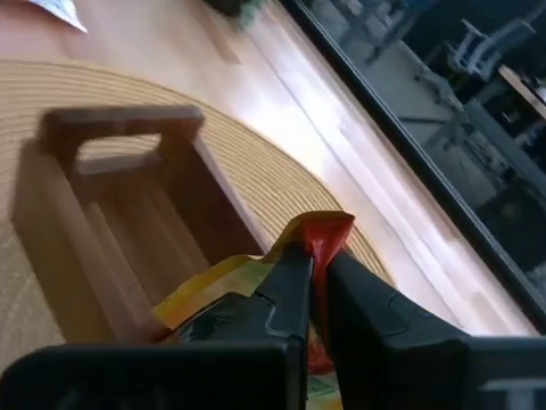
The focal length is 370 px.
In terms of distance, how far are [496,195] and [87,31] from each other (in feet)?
8.538

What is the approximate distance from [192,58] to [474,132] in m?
2.940

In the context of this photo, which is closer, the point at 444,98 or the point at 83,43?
the point at 83,43

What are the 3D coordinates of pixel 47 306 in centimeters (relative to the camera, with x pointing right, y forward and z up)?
(-9.2, 15.3, -4.1)

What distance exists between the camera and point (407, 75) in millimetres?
3624

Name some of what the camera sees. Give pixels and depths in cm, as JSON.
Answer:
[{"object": "dark wooden tray", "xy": [120, 216], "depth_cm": 19.2}]

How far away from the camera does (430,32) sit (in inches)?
126.34

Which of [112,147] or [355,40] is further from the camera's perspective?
[355,40]

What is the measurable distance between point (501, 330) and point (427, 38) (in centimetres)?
351.0

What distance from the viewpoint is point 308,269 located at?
0.286 feet

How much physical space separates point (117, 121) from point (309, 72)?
351mm

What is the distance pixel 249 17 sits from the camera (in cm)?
40.6

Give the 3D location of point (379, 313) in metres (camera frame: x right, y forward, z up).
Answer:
(0.019, 0.066, -0.020)

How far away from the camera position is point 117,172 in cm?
18.6

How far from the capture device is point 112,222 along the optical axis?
7.40 inches

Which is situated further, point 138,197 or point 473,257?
point 473,257

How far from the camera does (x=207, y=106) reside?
0.300 m

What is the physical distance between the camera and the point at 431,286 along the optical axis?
0.320m
